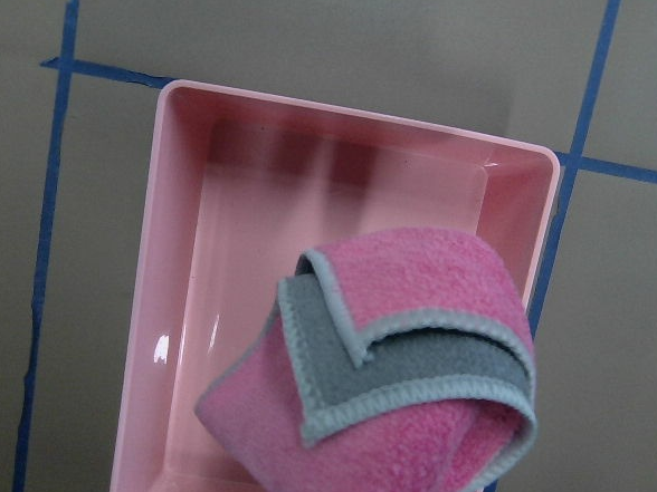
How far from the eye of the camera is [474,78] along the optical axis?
407 mm

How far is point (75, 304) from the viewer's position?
0.42 meters

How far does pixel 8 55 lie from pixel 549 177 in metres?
0.40

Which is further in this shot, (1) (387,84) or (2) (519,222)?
(1) (387,84)

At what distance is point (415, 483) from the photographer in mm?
149

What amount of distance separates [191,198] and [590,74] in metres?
0.33

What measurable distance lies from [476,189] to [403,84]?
0.10 metres

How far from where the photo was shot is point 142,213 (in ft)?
1.36

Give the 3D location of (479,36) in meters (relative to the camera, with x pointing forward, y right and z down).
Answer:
(0.402, 0.118, -0.164)

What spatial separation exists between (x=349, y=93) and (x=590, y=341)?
29.3cm

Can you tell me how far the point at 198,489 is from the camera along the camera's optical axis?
16.92 inches

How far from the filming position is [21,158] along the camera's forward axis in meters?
0.41

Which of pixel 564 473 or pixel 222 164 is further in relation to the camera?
pixel 564 473

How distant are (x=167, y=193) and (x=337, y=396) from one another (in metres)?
0.23

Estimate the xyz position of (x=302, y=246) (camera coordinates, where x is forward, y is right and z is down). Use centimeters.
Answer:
(42.1, -2.1, 0.0)

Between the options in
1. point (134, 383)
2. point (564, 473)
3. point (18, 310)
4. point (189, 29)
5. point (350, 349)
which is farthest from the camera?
point (564, 473)

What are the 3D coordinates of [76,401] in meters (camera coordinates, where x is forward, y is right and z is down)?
(0.437, -0.213, 0.131)

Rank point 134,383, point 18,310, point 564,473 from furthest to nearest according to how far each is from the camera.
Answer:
point 564,473 → point 18,310 → point 134,383

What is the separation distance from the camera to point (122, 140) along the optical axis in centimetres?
40.7

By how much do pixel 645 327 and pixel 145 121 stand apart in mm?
449

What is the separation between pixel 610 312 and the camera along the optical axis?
43.7cm

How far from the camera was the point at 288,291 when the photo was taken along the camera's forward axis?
0.18 metres

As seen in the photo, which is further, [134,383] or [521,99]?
[521,99]
